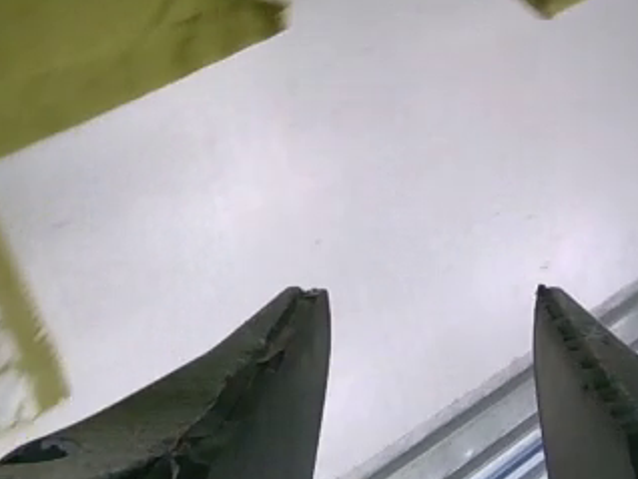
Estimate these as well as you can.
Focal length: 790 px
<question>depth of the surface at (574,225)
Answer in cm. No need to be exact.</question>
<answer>36 cm</answer>
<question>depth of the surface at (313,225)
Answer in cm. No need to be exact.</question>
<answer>28 cm</answer>
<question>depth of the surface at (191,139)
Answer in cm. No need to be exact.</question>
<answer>25 cm</answer>
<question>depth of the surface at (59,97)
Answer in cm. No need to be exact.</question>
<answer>22 cm</answer>
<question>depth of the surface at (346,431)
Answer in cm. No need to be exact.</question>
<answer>32 cm</answer>
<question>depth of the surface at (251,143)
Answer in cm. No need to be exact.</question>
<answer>26 cm</answer>
